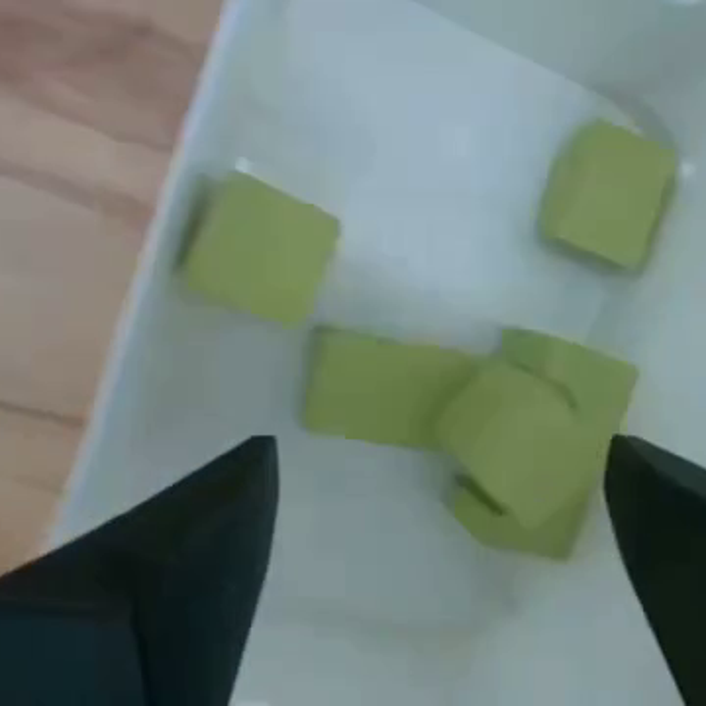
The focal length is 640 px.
Query: Which way should the gripper move sideways to line up with the light green cube located at x=265, y=238, left or right?
Result: left
Query: In the camera's frame, what displacement brings the white bin located at x=401, y=106 to where the light green cube located at x=265, y=238 is? Give left/right, up/down and forward/back. I need it in centimeters.
Result: 3.5 cm left, 4.3 cm down, 2.3 cm back
